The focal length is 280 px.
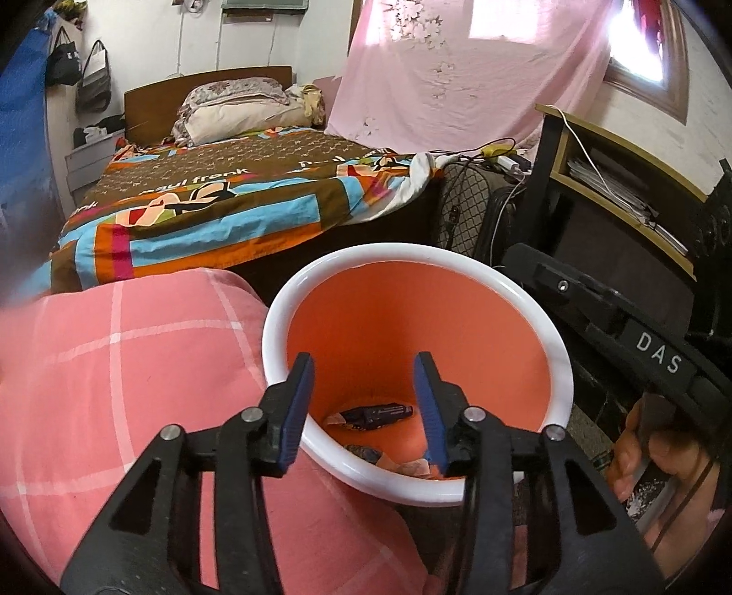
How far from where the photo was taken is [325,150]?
1.092 metres

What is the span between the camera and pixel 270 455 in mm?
64

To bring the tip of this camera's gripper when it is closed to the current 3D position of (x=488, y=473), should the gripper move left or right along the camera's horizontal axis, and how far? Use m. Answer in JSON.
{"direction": "right", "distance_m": 0.030}

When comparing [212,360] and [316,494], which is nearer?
[316,494]

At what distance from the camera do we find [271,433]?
0.229 feet

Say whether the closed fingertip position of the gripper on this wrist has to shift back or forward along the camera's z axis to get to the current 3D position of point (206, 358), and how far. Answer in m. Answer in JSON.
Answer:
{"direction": "forward", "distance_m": 0.042}

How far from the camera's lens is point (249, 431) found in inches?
2.64

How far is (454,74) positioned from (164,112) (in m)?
1.995

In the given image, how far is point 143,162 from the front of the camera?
107.1 centimetres

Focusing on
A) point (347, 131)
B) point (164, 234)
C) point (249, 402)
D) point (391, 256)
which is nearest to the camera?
point (249, 402)

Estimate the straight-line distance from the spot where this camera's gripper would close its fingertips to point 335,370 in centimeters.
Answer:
24.6

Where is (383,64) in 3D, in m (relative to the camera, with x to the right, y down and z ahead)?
(0.116, -1.163, 1.086)

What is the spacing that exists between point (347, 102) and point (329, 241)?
49.23 inches

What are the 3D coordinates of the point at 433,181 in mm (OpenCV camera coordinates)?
(193, -292, 687)

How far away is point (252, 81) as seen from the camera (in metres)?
1.431

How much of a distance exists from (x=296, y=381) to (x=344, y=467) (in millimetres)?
76

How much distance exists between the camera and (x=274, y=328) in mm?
209

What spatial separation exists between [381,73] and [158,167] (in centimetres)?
119.2

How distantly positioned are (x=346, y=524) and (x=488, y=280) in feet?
0.921

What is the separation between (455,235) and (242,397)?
687mm

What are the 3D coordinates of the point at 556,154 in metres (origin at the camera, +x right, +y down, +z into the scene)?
(0.405, -0.286, 0.428)

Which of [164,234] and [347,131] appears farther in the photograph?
[347,131]

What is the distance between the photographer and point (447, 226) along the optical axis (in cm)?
73.2

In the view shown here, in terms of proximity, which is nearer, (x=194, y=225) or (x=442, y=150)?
(x=194, y=225)

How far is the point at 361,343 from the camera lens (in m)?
0.363

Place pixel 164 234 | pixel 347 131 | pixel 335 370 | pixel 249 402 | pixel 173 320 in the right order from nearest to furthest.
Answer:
pixel 249 402
pixel 173 320
pixel 335 370
pixel 164 234
pixel 347 131

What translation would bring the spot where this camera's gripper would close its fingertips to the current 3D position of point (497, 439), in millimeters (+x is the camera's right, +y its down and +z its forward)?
(38, 5, -68)
